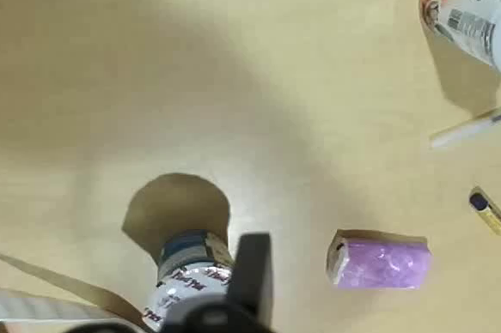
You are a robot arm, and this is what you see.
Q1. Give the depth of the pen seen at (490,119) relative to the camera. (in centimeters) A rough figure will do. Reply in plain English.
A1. The pen seen at (490,119) sits 68 centimeters from the camera.

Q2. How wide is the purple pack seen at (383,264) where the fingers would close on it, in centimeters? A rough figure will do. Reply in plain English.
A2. For the purple pack seen at (383,264), the width is 7 centimeters.

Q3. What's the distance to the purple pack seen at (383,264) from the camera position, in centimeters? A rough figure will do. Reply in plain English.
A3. The purple pack seen at (383,264) sits 71 centimeters from the camera.

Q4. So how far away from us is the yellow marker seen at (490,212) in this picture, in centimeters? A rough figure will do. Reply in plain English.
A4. The depth of the yellow marker seen at (490,212) is 74 centimeters.

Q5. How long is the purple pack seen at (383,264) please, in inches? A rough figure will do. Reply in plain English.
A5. End to end, the purple pack seen at (383,264) spans about 5 inches.

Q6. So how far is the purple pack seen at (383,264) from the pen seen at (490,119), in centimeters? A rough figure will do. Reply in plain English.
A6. The pen seen at (490,119) lies at a distance from the purple pack seen at (383,264) of about 20 centimeters.

